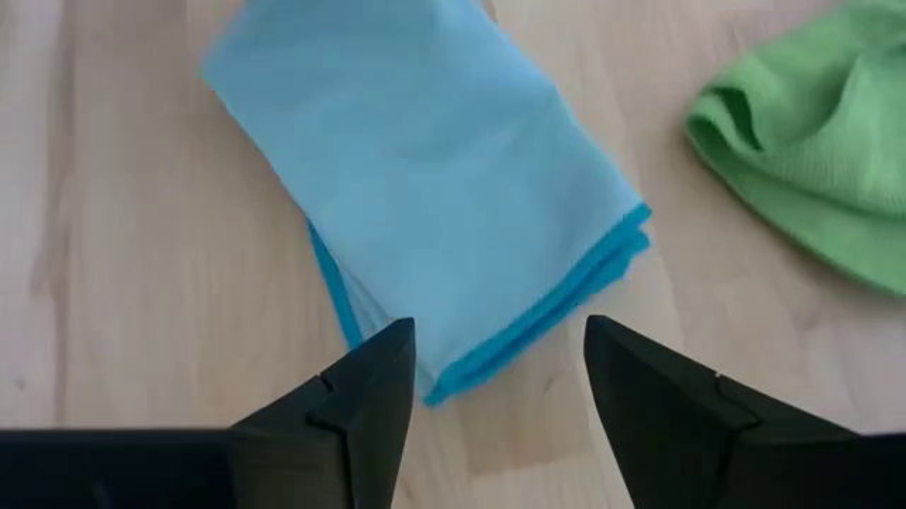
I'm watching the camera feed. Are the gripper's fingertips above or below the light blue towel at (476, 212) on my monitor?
below
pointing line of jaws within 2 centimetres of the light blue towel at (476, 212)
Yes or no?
yes
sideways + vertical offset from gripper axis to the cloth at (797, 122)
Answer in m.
right: 0.129 metres, then up: 0.042 metres
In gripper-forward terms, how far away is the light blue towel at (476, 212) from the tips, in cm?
7.5 centimetres
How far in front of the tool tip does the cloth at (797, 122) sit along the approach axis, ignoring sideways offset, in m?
0.098 metres
